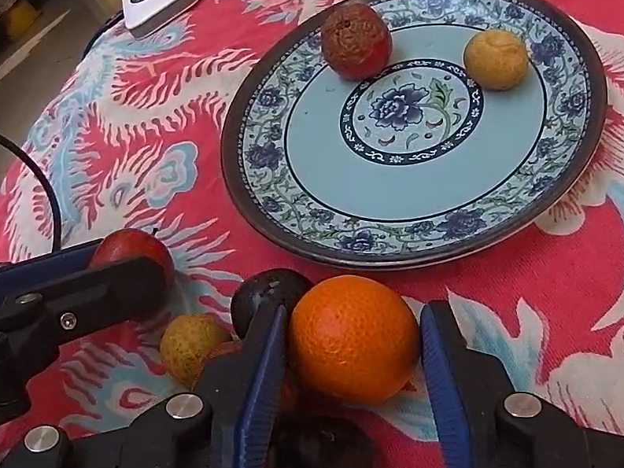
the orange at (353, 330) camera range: 4 in
